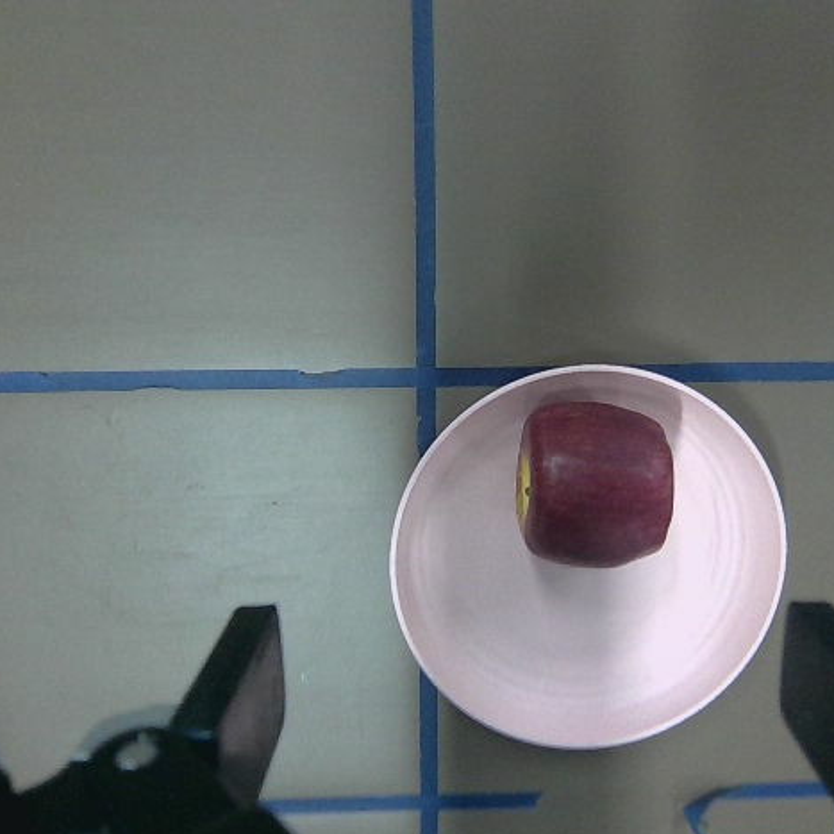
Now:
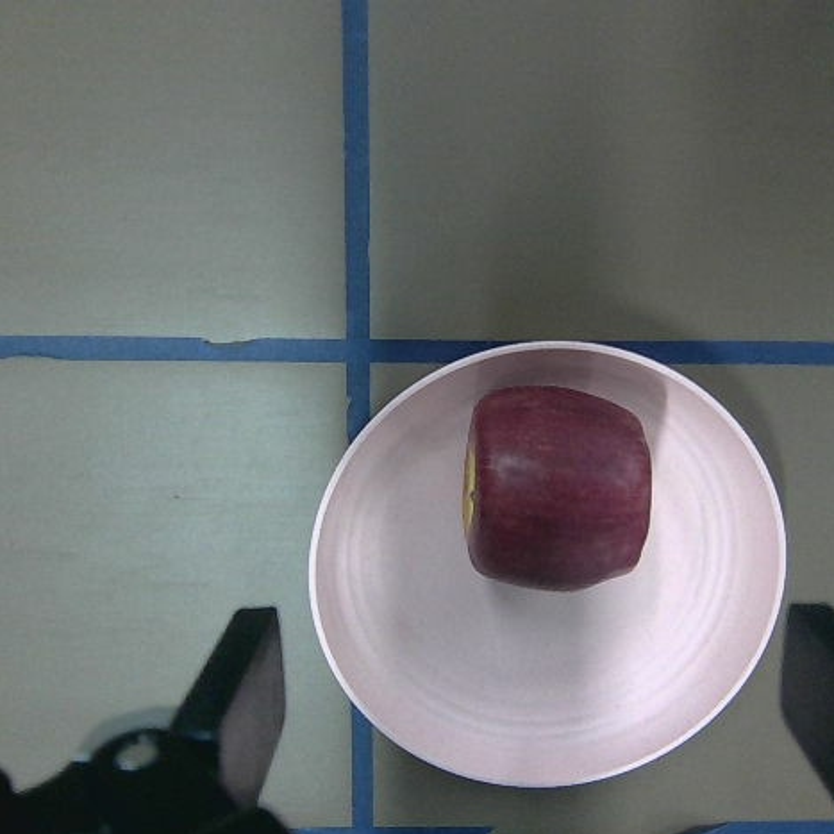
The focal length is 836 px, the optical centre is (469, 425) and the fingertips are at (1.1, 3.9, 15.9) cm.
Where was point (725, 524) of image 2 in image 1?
[734, 515]
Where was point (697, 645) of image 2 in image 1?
[714, 621]
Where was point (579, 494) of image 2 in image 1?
[616, 485]
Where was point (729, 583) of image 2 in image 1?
[739, 565]
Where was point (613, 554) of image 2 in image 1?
[644, 534]
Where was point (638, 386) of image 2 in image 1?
[659, 400]
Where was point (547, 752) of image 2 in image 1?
[588, 717]
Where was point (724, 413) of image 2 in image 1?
[730, 421]
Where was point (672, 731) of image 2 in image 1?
[695, 696]
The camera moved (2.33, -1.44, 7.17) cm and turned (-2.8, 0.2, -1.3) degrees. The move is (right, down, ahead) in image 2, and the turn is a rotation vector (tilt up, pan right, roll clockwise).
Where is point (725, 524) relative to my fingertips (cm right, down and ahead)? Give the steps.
In image 1: (734, 515)
Lens distortion: small
With the camera's turn undone = (734, 515) rotated by (2.8, -0.2, 1.3) degrees = (728, 480)
Parallax in y = 480 − 524 = -44 px
Pixels from centre = 480 − 425 = 55 px
Depth = (focal length × move down − pixels from centre × move ahead) ÷ parallax = (836 × (-1.44) − 55 × 7.17) ÷ (-44) = (-1203.84 − 394.35) ÷ (-44) = -1598.19 ÷ (-44) = 36.3 cm
Right of the camera = (x − centre x) × depth ÷ focal length = (725 − 469) × 36.3 ÷ 836 = 11.1 cm
Down from the camera = (y − centre y) × depth ÷ focal length = (524 − 425) × 36.3 ÷ 836 = 4.3 cm
From the fingertips = (right, down, depth) − fingertips = (11.1, 4.3, 36.3) − (1.1, 3.9, 15.9) = (10.0, 0.4, 20.4) cm
Between the fingers? no
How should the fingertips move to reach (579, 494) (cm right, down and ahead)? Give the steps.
In image 1: (616, 485)
Lens distortion: small
With the camera's turn undone = (616, 485) rotated by (2.8, -0.2, 1.3) degrees = (612, 447)
Parallax in y = 447 − 494 = -47 px
Pixels from centre = 447 − 425 = 22 px
Depth = (focal length × move down − pixels from centre × move ahead) ÷ parallax = (836 × (-1.44) − 22 × 7.17) ÷ (-47) = (-1203.84 − 157.74) ÷ (-47) = -1361.58 ÷ (-47) = 29.0 cm
Right of the camera = (x − centre x) × depth ÷ focal length = (579 − 469) × 29.0 ÷ 836 = 3.8 cm
Down from the camera = (y − centre y) × depth ÷ focal length = (494 − 425) × 29.0 ÷ 836 = 2.4 cm
From the fingertips = (right, down, depth) − fingertips = (3.8, 2.4, 29.0) − (1.1, 3.9, 15.9) = (2.7, -1.5, 13.1) cm
Between the fingers? no
